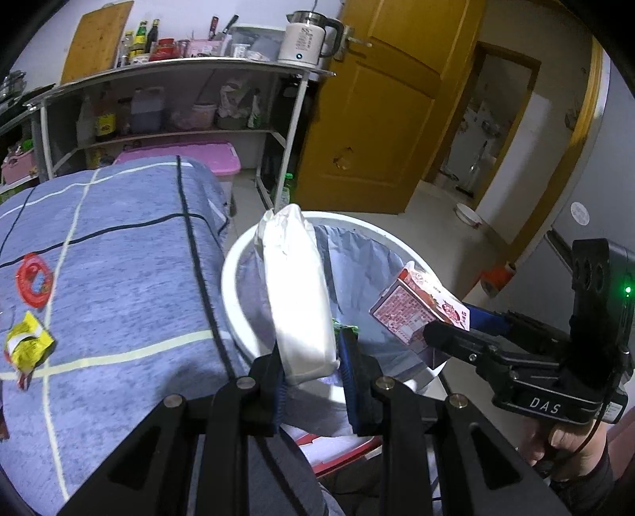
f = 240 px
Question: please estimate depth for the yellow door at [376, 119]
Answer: Its depth is about 39.1 inches.

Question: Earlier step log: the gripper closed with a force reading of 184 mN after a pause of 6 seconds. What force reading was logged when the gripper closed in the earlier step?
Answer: 184 mN

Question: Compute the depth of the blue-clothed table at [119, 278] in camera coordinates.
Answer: Around 6.5 inches.

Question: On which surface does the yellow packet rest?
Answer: The yellow packet rests on the blue cloth covering the table.

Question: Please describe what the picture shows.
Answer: The picture shows black grippers over a lined white bin beside a table covered with a blue cloth, with a metal shelf and an open wooden door in the background.

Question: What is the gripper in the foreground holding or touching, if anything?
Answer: The gripper appears to be holding an elongated white packet over the bin.

